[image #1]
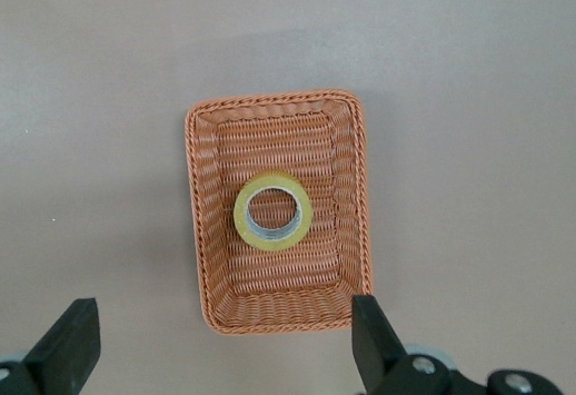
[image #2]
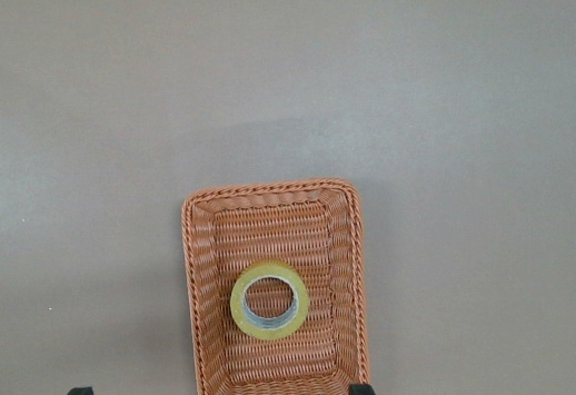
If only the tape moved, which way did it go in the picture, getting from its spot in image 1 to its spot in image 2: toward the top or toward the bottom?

toward the bottom

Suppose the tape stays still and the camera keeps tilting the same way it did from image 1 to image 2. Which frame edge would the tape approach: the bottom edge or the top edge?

the bottom edge

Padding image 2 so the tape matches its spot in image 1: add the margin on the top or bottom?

bottom

